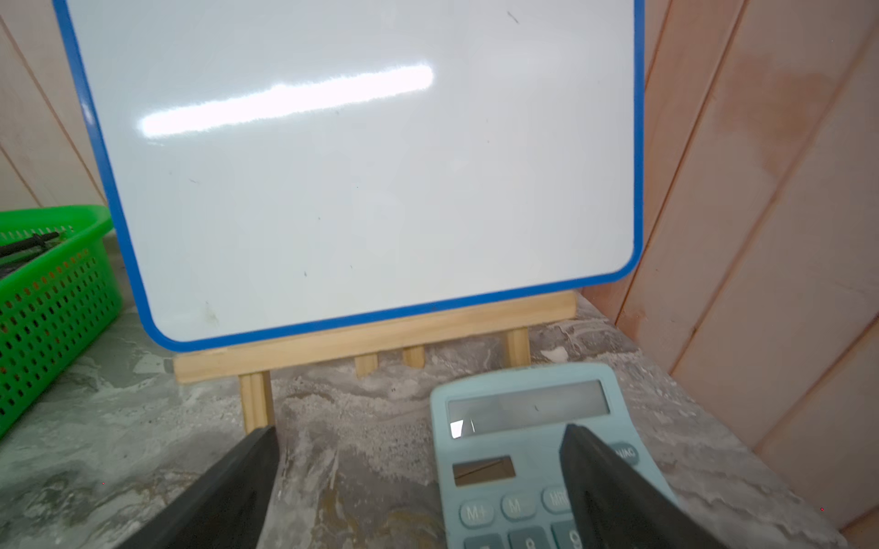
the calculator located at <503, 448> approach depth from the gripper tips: 5.5 centimeters.
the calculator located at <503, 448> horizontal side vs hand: Right.
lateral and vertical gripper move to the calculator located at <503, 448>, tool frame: 4.6 centimeters right, 7.8 centimeters down.
